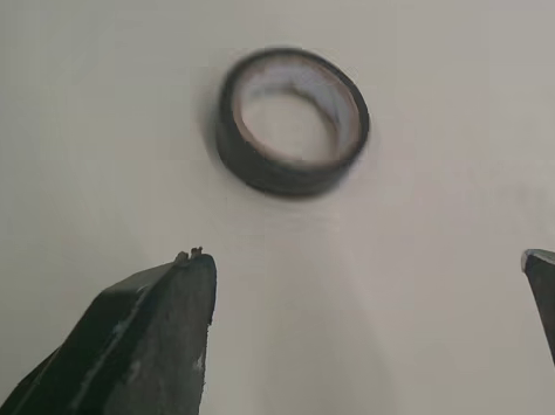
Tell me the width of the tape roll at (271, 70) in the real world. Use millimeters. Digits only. 50
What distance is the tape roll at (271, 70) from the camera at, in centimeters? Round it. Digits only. 16
